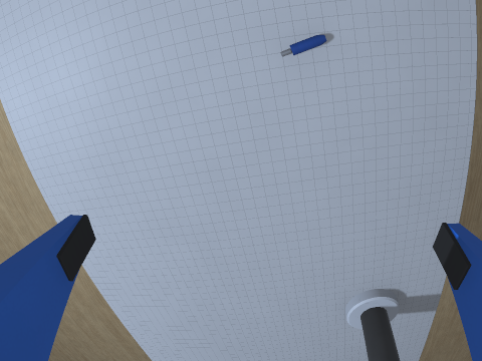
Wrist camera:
Shift needed to aim at the plug, excluding any forward motion? (in mm) Answer in JSON. Use signs: + is right and down.
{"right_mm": 35, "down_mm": -17}
Please tell me how far I should go up or down in the gripper's own frame to center on the spot at pixel (270, 254). (in mm) Answer in JSON. Count down as positive.
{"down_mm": 260}
How far laterally do the gripper fingers have to travel to be aligned with the spot at pixel (270, 254)? (in mm) Answer in JSON. Count right as positive.
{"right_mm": 5}
How far must you still advance to be level with the plug? (in mm) Answer in JSON.
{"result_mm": 252}
What distance is the spot at pixel (434, 90) from the camera at? (in mm) Answer in JSON.
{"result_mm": 327}
Lateral offset direction of the spot at pixel (434, 90) relative to the TCP: left or right? Answer in JSON.
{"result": "right"}
What forward advance puts the fingertips level with the spot at pixel (270, 254)? (in mm) Answer in JSON.
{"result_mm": 259}
